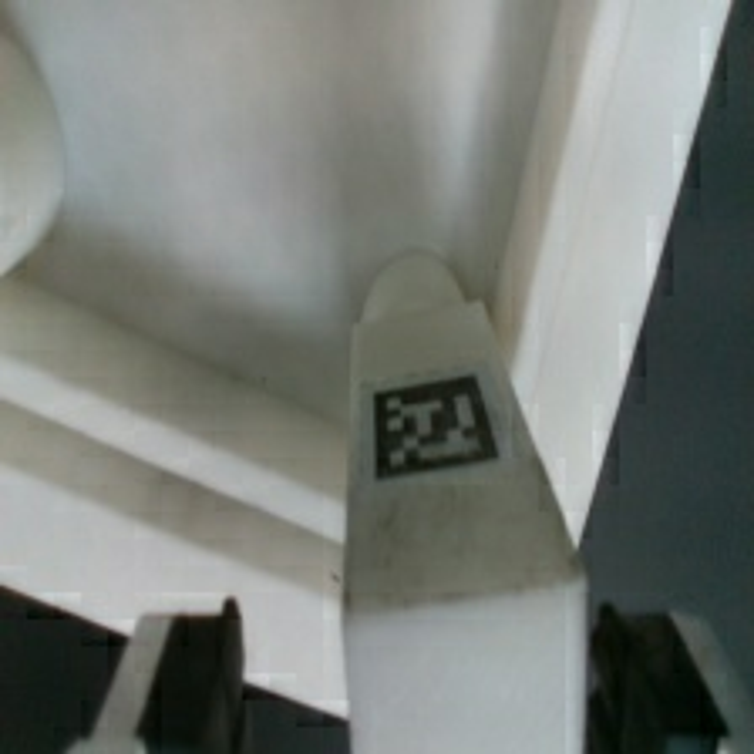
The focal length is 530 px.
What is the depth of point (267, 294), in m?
0.15
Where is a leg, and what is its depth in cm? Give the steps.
Pixel: (449, 506)
Endpoints: (348, 503), (557, 503)
Size in the image = 557 - 348 = 209 px
True size ≈ 2.9 cm
Depth = focal length × true size / size in the image = 530 × 2.9 / 209 = 7.4 cm
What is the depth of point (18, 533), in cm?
13.4
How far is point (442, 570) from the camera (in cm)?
6.6
